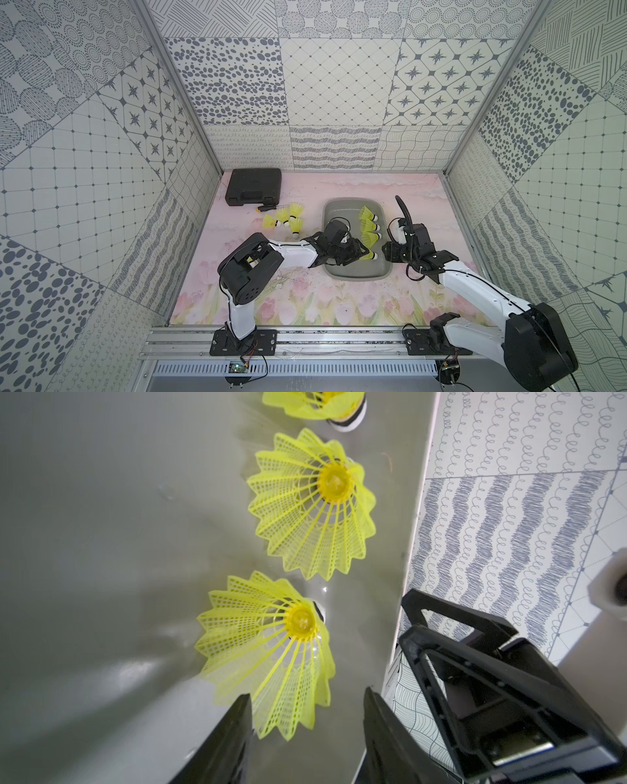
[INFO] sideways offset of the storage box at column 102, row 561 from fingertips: left by 7 centimetres
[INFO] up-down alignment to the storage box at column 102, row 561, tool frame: up by 6 centimetres
